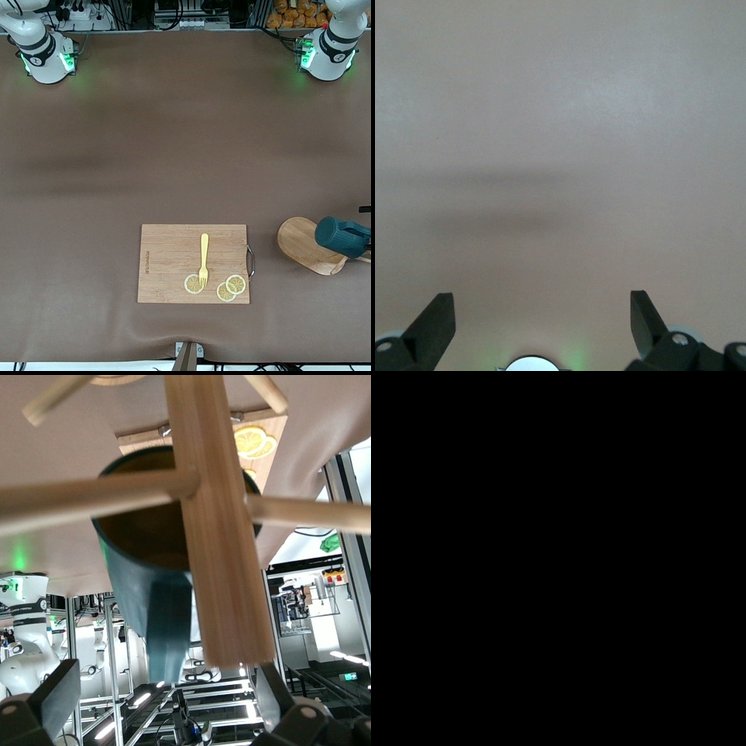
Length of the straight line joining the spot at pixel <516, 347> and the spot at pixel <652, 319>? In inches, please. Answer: 27.7 inches
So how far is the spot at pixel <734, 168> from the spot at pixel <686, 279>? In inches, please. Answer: 10.4 inches
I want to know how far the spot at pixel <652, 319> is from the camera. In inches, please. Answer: 4.7 inches
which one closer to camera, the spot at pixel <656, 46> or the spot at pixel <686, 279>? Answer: the spot at pixel <656, 46>
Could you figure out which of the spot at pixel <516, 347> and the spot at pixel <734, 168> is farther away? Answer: the spot at pixel <516, 347>
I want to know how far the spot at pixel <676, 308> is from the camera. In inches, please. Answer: 26.9 inches
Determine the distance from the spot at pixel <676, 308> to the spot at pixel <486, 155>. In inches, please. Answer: 21.8 inches
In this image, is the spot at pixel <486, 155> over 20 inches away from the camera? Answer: yes
